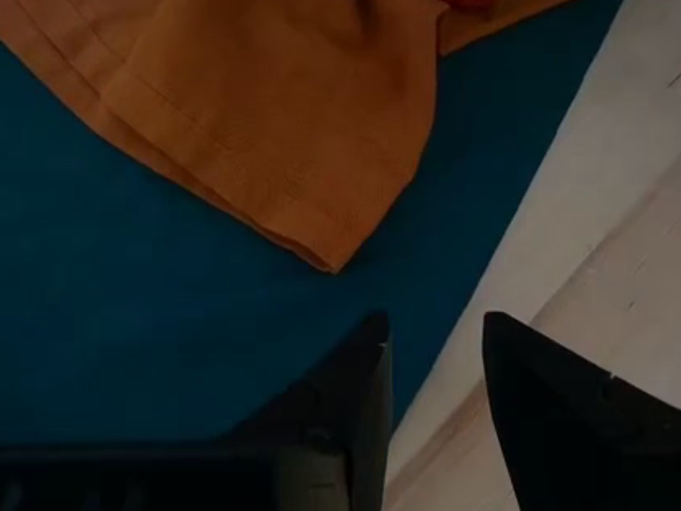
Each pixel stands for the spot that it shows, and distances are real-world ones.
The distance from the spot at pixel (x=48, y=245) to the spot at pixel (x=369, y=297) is 111 millimeters.
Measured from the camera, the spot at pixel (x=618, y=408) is 62 millimeters away.
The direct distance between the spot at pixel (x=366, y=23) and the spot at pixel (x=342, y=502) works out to 179 millimeters.
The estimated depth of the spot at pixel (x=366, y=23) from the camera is 195 millimeters.
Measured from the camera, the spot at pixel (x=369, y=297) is 187 millimeters away.
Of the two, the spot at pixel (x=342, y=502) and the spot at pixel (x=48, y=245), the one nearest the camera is the spot at pixel (x=342, y=502).
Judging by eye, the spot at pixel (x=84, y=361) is 184 millimeters from the camera.
